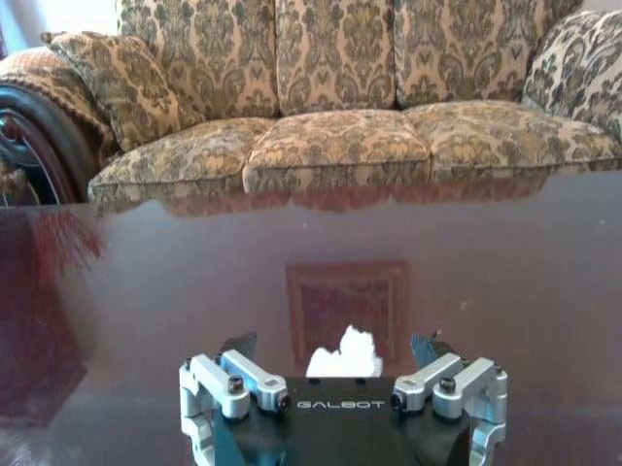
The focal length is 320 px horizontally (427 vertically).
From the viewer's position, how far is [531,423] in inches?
8.91

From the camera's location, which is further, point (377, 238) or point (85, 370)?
point (377, 238)

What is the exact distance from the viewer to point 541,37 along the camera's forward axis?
1293 mm

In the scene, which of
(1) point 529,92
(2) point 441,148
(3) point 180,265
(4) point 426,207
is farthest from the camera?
(1) point 529,92

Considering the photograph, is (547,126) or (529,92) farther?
(529,92)

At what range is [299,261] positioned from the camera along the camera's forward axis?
1.387 ft

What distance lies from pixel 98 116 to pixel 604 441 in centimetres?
140.2

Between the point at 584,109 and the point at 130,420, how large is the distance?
4.341ft

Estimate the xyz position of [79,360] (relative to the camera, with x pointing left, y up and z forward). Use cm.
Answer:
(23.4, -9.3, 31.4)

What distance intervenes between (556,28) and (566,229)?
1.220m

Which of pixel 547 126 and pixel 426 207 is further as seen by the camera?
pixel 547 126

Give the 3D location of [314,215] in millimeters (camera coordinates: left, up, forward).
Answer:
(-2, 28, 524)

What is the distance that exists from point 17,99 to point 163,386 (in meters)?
1.171

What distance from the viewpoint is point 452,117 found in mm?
1109

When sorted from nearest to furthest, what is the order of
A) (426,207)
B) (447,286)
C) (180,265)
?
(447,286)
(180,265)
(426,207)

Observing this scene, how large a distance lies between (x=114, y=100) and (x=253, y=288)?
41.94 inches

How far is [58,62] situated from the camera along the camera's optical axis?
44.89 inches

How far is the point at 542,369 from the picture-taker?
26.1 centimetres

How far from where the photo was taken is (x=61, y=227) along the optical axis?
0.576 metres

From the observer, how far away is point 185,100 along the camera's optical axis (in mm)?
1400

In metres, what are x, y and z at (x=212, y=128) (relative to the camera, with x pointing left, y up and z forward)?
(0.411, 0.333, 1.287)

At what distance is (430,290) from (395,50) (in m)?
1.248

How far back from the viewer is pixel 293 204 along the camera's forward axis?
1.857 ft
